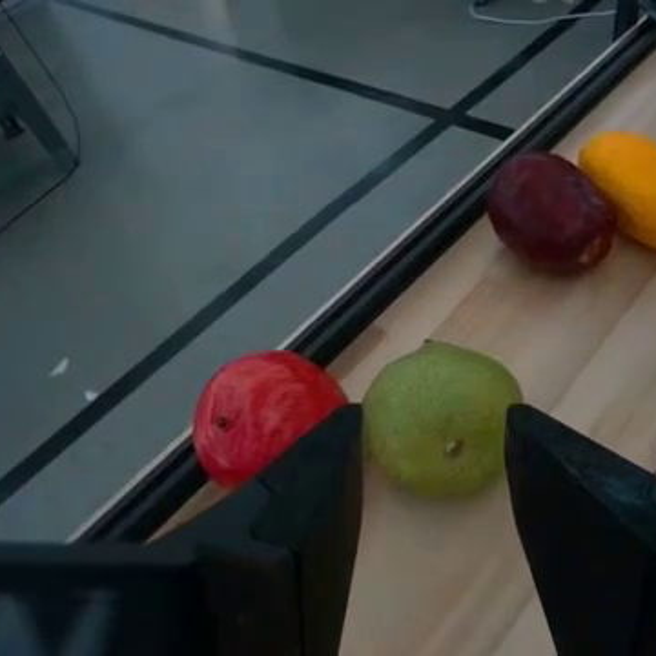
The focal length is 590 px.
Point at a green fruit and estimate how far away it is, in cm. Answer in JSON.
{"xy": [441, 394], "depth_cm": 27.1}
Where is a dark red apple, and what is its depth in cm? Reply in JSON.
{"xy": [270, 394], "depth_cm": 28.5}
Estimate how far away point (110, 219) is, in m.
2.029
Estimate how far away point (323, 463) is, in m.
0.079
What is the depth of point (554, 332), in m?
0.365
